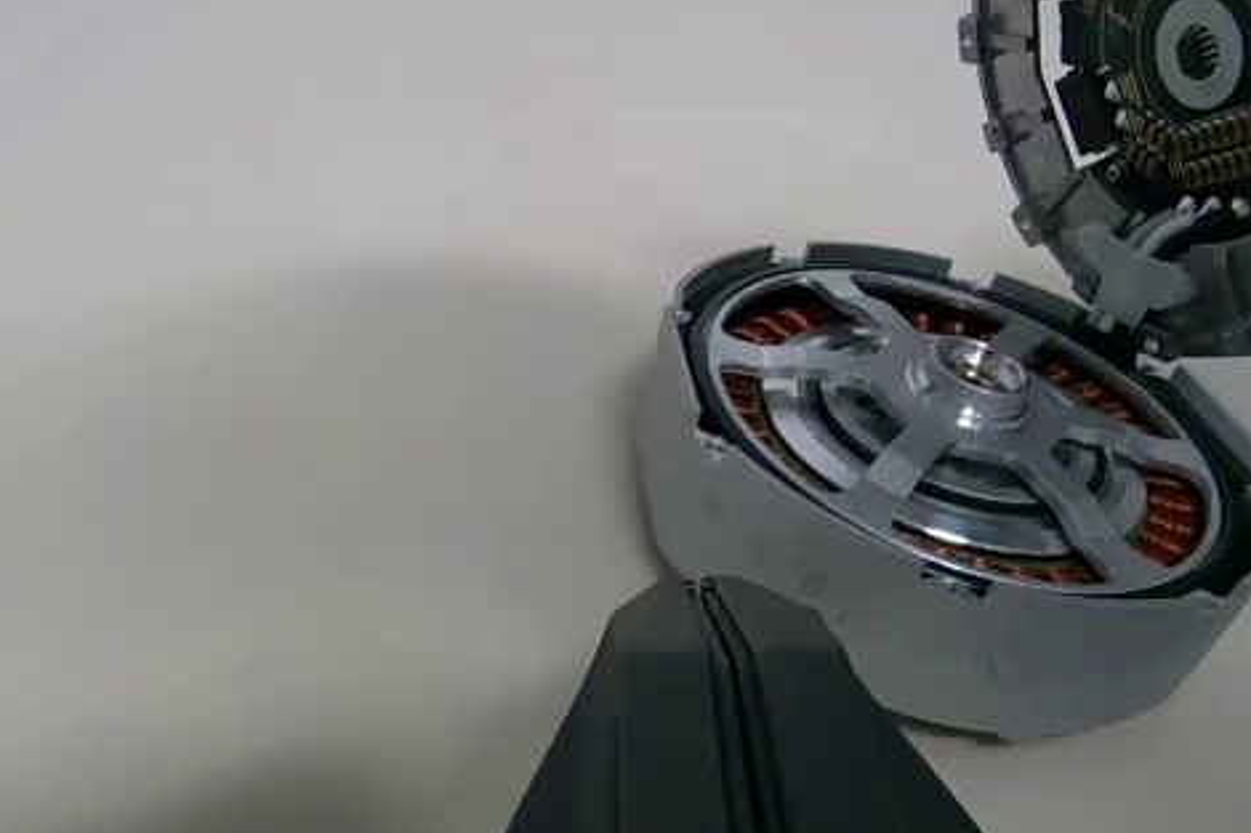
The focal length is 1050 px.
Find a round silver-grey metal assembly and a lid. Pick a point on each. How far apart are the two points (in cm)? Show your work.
Round silver-grey metal assembly: at (1026, 525), depth ~ 14.1 cm
Lid: at (1220, 70), depth ~ 14.2 cm
Offset in the image plane ~ 6.9 cm
Depth offset = 14.2 - 14.1 = 0.1 cm
Total distance = sqrt(offset in the image plane**2 + depth offset**2) = sqrt(6.9**2 + 0.1**2) = 6.9 cm
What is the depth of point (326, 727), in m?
0.13
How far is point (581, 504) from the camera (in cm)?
17.0
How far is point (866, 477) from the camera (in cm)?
13.9
